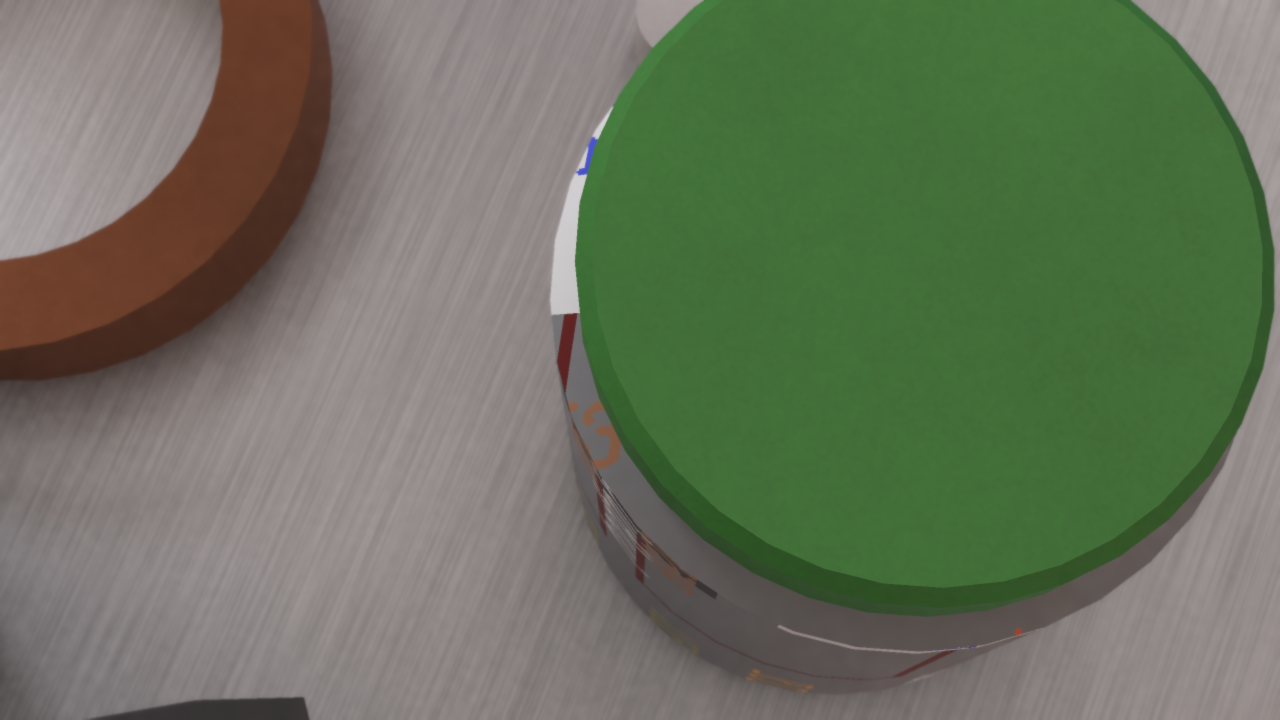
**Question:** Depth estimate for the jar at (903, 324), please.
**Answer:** 9.1 inches

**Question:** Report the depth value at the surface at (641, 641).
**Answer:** 13.6 inches

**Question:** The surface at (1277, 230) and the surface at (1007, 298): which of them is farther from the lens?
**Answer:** The surface at (1277, 230)

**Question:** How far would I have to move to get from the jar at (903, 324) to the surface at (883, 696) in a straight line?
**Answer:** 5.1 inches

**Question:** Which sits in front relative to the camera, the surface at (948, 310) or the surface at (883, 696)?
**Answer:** The surface at (948, 310)

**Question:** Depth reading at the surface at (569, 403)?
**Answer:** 9.8 inches

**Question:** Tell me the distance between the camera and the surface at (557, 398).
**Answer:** 14.0 inches

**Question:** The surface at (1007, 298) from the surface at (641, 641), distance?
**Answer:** 5.2 inches

